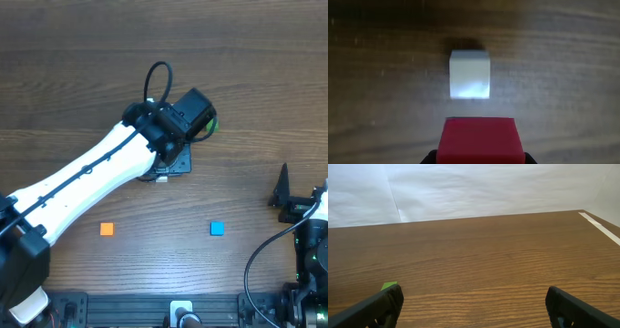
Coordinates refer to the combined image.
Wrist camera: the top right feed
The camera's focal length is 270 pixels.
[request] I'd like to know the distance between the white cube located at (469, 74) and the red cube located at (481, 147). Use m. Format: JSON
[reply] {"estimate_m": 0.096}
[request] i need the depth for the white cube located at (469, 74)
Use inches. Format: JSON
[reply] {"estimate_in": 6.9}
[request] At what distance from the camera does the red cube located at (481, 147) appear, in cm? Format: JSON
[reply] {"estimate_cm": 8.3}
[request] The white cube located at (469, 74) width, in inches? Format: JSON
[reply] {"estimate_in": 1.0}
